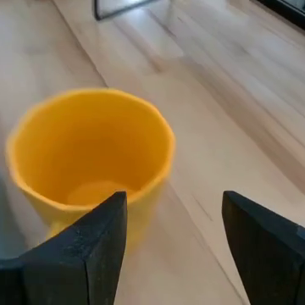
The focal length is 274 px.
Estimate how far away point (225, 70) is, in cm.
38.1
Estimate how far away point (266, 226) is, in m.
0.073
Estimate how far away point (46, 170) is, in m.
0.183
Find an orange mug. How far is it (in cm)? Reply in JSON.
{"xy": [91, 157], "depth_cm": 21.2}
